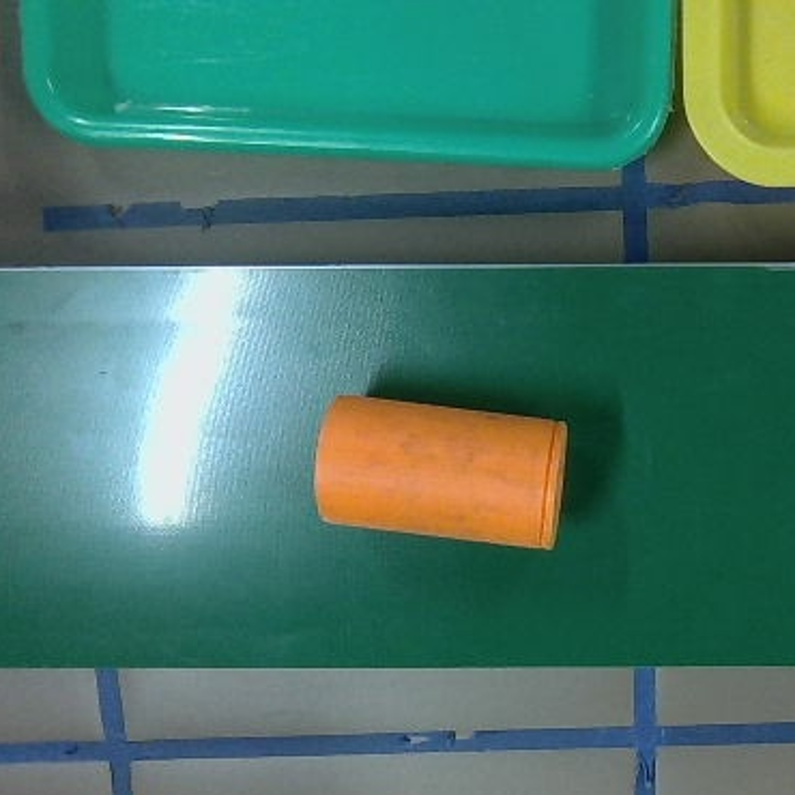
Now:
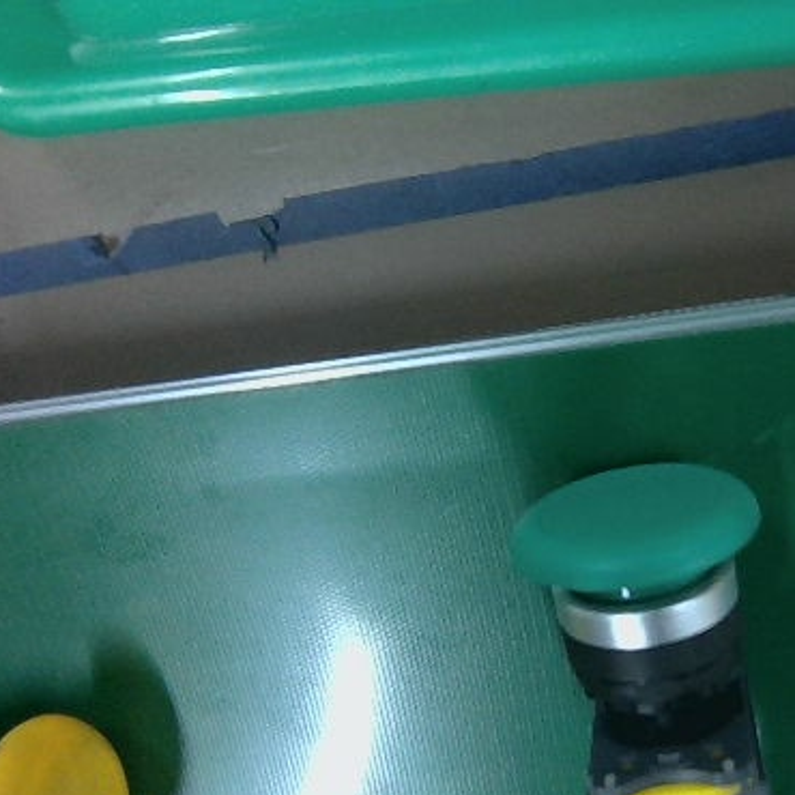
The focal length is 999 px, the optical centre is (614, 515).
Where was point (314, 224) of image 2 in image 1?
[233, 215]
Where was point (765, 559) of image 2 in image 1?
[420, 386]
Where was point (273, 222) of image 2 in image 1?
[210, 211]
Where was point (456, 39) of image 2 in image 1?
[315, 129]
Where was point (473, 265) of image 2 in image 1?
[317, 248]
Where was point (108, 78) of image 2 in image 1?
[134, 122]
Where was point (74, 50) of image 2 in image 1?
[117, 107]
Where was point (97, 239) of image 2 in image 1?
[110, 206]
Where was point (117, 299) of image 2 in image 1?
[115, 241]
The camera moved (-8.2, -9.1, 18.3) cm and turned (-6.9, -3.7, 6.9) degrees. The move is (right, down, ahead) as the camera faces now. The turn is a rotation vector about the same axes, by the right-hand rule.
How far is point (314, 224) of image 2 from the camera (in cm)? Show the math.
Match in image 1: (233, 215)
Lens distortion: small
Without the rotation = (233, 215) rotated by (6.9, 3.7, -6.9) degrees = (250, 134)
Disparity in y = 134 - 224 = -90 px
Pixels from centre = 134 - 515 = -381 px
Depth = (focal length * move down - pixels from centre * move ahead) / disparity = (999 * (-9.1) - (-381) * 18.3) / (-90) = (-9090.9 - (-6972.3)) / (-90) = -2118.6 / (-90) = 23.5 cm
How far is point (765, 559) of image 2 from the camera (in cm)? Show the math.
Match in image 1: (420, 386)
Lens distortion: small
Without the rotation = (420, 386) rotated by (6.9, 3.7, -6.9) degrees = (461, 284)
Disparity in x = 461 - 765 = -304 px
Pixels from centre = 461 - 614 = -153 px
Depth = (focal length * move right - pixels from centre * move ahead) / disparity = (999 * (-8.2) - (-153) * 18.3) / (-304) = (-8191.8 - (-2799.9)) / (-304) = -5391.9 / (-304) = 17.7 cm
